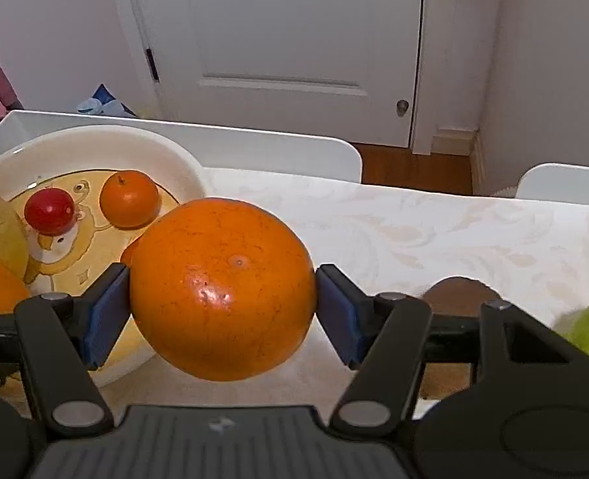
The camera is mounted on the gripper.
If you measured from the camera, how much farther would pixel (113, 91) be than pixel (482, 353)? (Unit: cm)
117.9 centimetres

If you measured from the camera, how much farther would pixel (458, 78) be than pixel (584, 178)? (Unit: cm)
91.2 centimetres

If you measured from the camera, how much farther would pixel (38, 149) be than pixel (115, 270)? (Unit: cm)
18.3 centimetres

